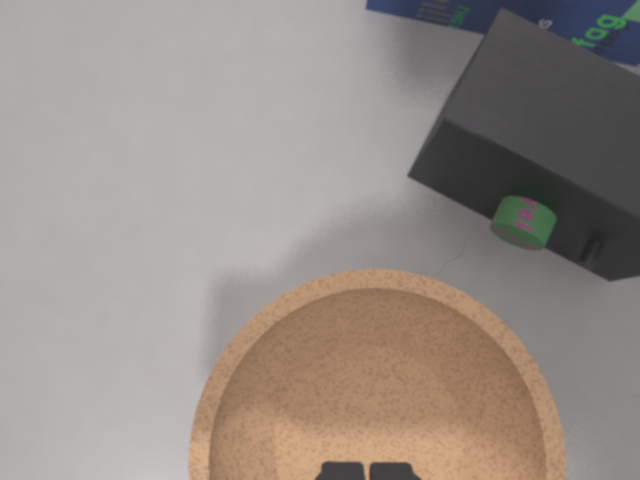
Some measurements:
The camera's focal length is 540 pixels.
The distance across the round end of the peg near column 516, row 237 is 1.5 centimetres.
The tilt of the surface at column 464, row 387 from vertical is 49°.
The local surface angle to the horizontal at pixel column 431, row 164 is 90°.
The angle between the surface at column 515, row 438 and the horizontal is 52°.
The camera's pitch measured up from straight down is 11°.
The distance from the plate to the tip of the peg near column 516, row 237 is 0.8 centimetres.
